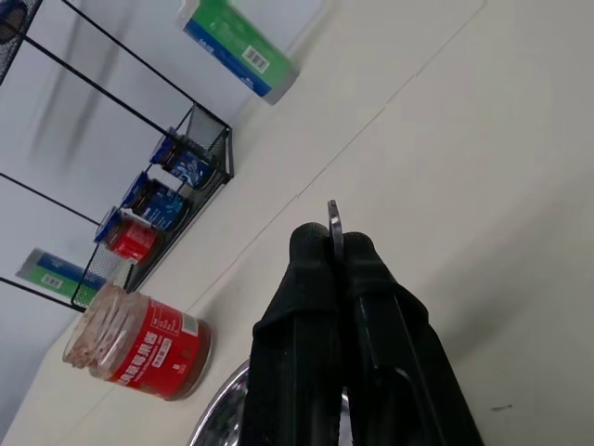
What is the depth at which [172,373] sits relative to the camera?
0.781ft

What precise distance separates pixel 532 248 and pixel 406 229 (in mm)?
57

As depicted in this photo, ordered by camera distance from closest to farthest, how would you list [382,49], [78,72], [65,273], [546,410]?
[546,410] → [382,49] → [78,72] → [65,273]

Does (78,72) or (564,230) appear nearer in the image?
(564,230)

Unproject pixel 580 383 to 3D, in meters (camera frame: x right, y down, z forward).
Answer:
(0.072, 0.040, 0.091)

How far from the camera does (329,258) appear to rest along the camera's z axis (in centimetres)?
8.4

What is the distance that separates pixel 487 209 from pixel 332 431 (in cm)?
11.5

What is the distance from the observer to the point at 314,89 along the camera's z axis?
37.9 centimetres

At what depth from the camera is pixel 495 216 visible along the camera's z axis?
0.14 metres

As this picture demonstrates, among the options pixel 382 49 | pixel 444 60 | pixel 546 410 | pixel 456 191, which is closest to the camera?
pixel 546 410

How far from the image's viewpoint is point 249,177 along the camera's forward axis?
39.6cm

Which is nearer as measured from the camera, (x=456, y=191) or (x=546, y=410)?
(x=546, y=410)

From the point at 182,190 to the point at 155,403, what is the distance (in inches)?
15.23

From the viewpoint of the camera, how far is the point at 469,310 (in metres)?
0.12

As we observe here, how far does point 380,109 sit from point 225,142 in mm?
336

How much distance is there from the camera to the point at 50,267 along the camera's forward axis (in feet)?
2.06

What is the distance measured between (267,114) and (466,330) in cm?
40.0

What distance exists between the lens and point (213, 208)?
43.7 cm

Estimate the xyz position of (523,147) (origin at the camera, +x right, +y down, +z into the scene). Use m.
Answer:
(0.092, -0.031, 0.144)

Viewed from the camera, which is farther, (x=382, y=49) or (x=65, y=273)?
(x=65, y=273)

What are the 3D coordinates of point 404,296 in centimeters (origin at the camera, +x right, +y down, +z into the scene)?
(2.1, 1.4, 7.0)

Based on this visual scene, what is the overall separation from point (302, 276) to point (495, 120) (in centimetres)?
14.2

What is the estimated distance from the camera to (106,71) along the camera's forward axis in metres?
0.55
